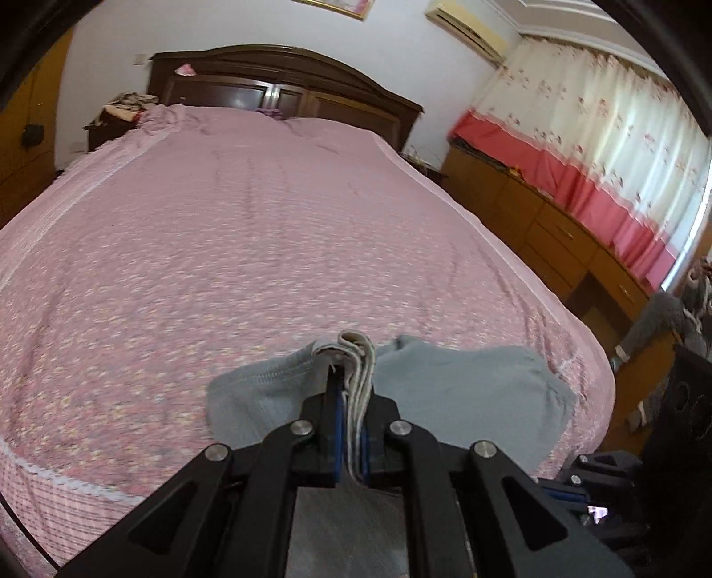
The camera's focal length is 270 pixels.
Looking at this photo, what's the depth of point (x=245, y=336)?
Looks like 273 millimeters.
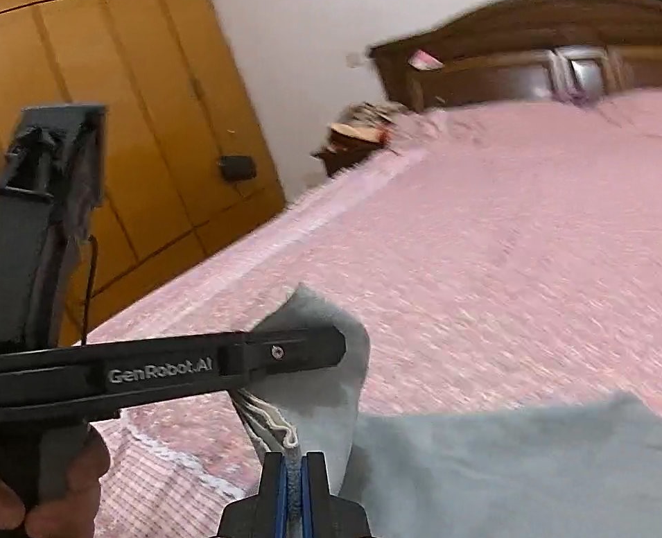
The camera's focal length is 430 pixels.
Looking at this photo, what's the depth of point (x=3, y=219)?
Looks like 123 millimeters.
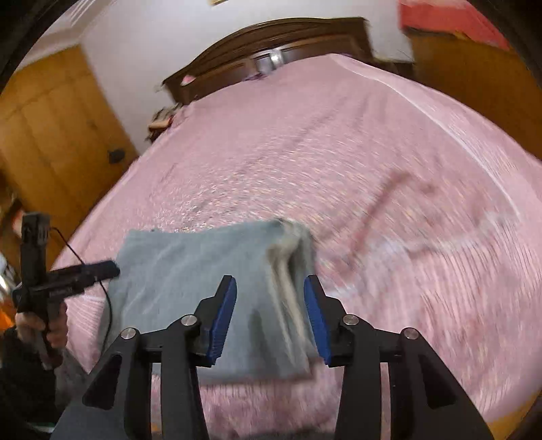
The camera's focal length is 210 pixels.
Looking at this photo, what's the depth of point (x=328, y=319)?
Looks like 80 millimeters.
